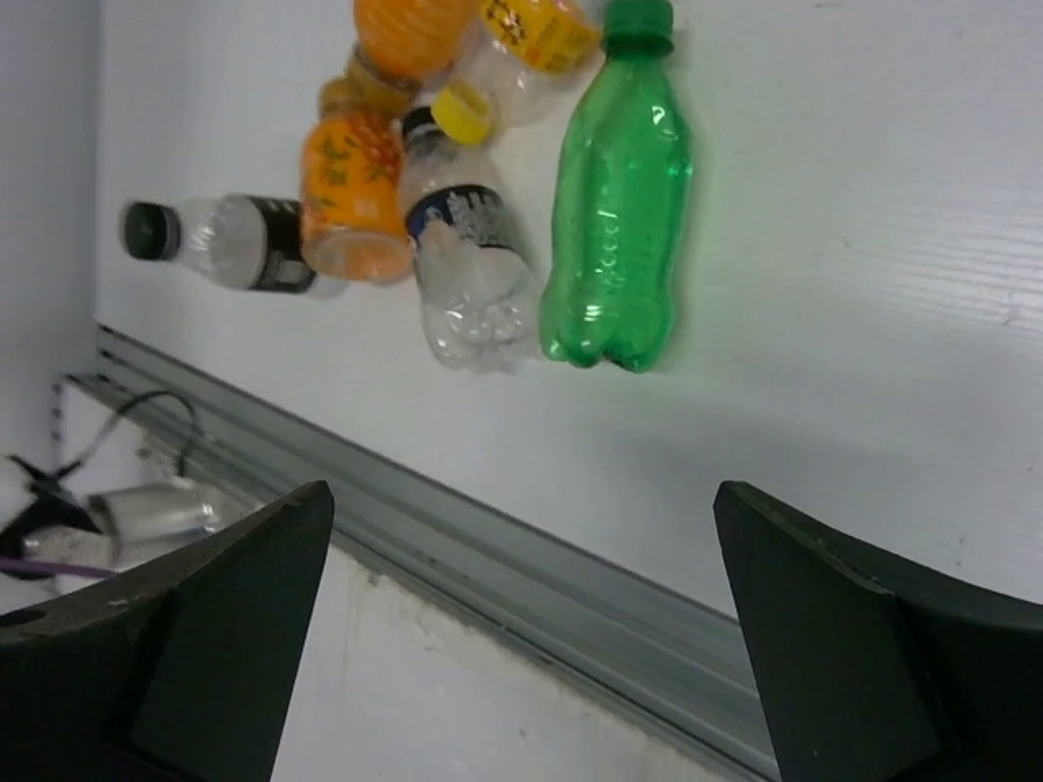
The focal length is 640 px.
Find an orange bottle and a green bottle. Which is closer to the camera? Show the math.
Orange bottle: pixel (352, 228), depth ≈ 34.7 cm
Green bottle: pixel (624, 166), depth ≈ 27.2 cm
Compare the depths: 27.2 < 34.7
Answer: green bottle
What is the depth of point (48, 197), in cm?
72.7
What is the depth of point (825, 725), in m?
0.095
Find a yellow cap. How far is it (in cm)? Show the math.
Location: (462, 113)
Endpoints: (440, 90), (486, 136)
Span in the image = √((486 - 440)² + (136 - 90)²) = 65 px
Actual span ≈ 3.4 cm
Distance = focal length × actual span / span in the image = 640 × 3.4 / 65 = 33.5 cm
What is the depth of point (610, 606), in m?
0.343
